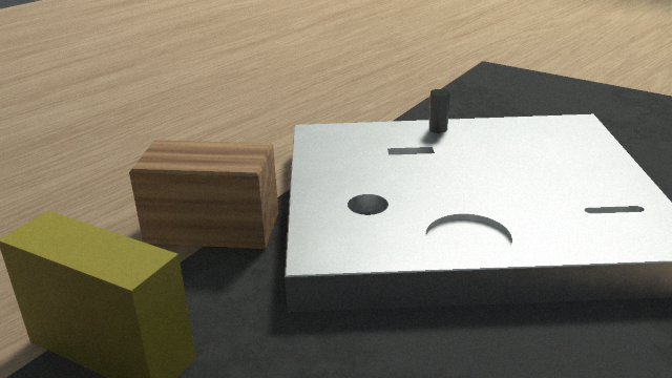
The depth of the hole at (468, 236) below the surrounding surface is 0.003 metres.
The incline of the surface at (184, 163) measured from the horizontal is 0°.
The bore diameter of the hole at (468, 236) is 0.036 metres.
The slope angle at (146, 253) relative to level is 0°.
